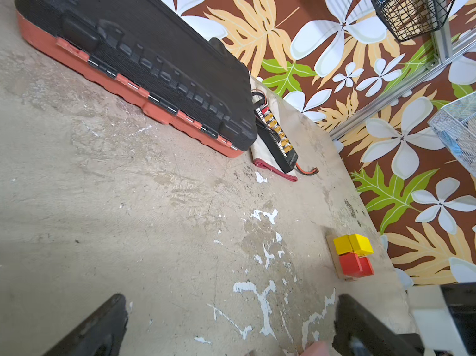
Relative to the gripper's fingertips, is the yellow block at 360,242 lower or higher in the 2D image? In the 2D image, the yellow block at 360,242 appears higher than the gripper's fingertips.
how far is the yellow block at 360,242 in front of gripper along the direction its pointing Around 23.2 cm to go.
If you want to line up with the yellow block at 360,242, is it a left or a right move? Right, that's it.
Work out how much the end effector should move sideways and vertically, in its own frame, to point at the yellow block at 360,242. It's 23.2 cm to the right and 16.4 cm down.
